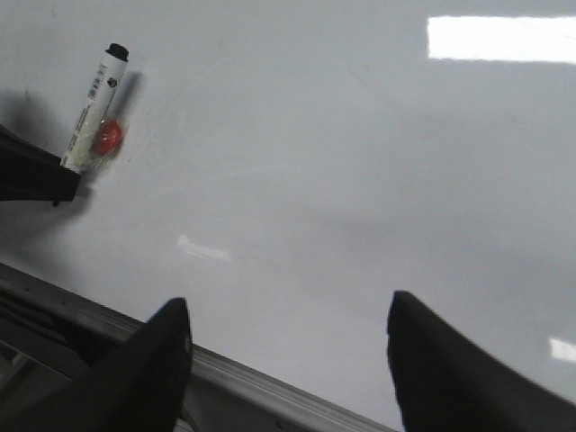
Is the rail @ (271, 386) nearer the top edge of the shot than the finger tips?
no
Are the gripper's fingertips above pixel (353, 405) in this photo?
yes
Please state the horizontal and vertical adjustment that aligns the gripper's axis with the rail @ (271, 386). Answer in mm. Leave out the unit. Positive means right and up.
-12, -141
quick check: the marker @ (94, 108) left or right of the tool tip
left
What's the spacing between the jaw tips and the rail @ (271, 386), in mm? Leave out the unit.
193
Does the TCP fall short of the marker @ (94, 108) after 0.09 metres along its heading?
yes
